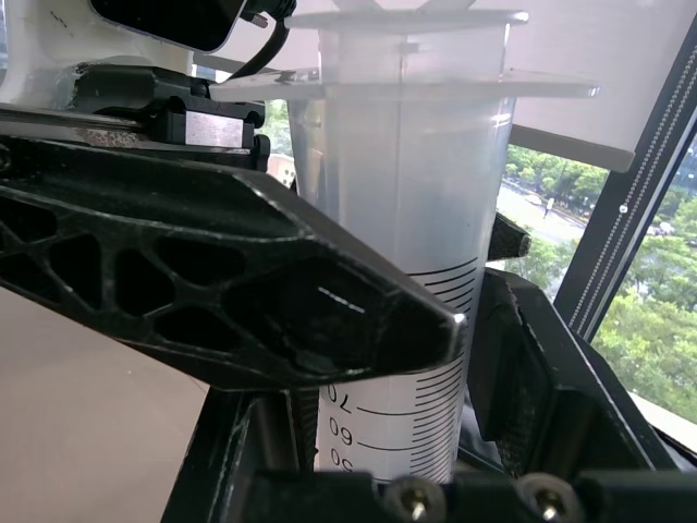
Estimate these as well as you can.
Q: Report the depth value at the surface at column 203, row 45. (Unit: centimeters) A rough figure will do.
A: I'd say 13 cm.
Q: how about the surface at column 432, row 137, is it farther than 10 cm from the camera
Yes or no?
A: No.
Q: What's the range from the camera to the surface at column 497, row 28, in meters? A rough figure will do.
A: 0.06 m, roughly.
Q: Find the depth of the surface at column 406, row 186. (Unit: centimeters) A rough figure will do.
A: Maybe 6 cm.
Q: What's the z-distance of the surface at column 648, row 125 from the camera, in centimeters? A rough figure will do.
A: 47 cm or so.
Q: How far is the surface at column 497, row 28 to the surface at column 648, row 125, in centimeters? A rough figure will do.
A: I'd say 54 cm.
